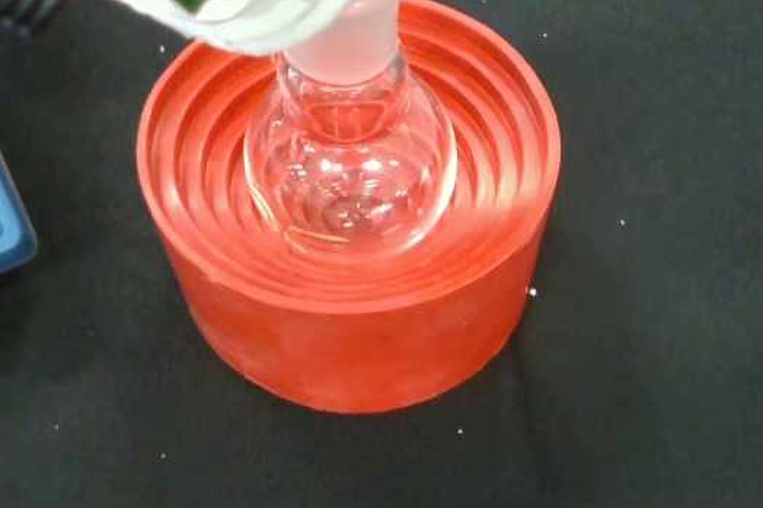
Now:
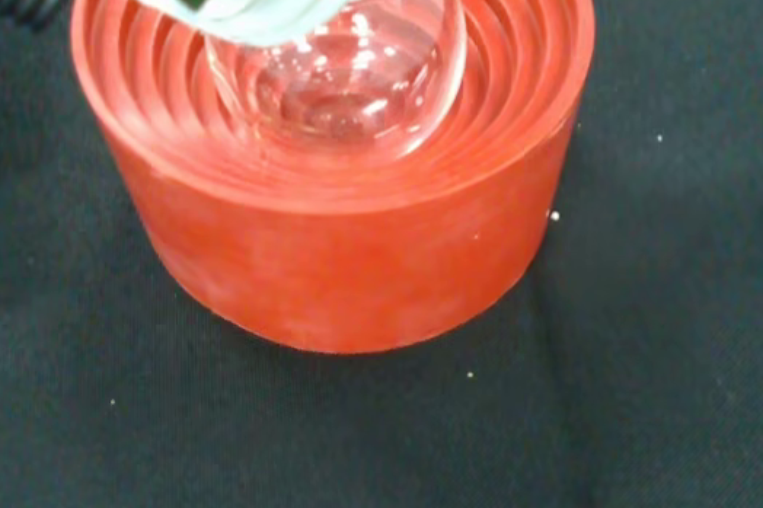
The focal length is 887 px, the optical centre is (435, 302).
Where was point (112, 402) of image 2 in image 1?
[163, 456]
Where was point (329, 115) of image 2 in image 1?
[344, 222]
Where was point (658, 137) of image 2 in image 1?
[622, 221]
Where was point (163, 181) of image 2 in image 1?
[212, 284]
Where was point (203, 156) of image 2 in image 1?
[242, 260]
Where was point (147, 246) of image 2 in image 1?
[188, 320]
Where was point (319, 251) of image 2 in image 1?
[337, 339]
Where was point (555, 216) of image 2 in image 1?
[533, 292]
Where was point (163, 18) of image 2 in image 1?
[207, 139]
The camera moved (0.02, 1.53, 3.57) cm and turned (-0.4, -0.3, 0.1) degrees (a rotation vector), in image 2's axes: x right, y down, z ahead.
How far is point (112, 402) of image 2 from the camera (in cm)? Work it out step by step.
Match in image 1: (163, 456)
Lens distortion: small
With the camera's turn undone = (163, 456) rotated by (0.4, 0.3, -0.1) degrees = (169, 450)
Parallax in x = 169 - 112 = 57 px
Pixels from centre = 169 - 435 = -266 px
Depth = (focal length × move right - pixels from centre × move ahead) / parallax = (887 × 0.02 - (-266) × 3.57) / 57 = (17.74 - (-949.62)) / 57 = 967.36 / 57 = 17.0 cm
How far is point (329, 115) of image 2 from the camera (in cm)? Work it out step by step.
Match in image 1: (344, 222)
Lens distortion: small
With the camera's turn undone = (344, 222) rotated by (0.4, 0.3, -0.1) degrees = (348, 216)
Parallax in y = 216 - 115 = 101 px
Pixels from centre = 216 - 302 = -86 px
Depth = (focal length × move down - pixels from centre × move ahead) / parallax = (887 × 1.53 - (-86) × 3.57) / 101 = (1357.11 - (-307.02)) / 101 = 1664.13 / 101 = 16.5 cm
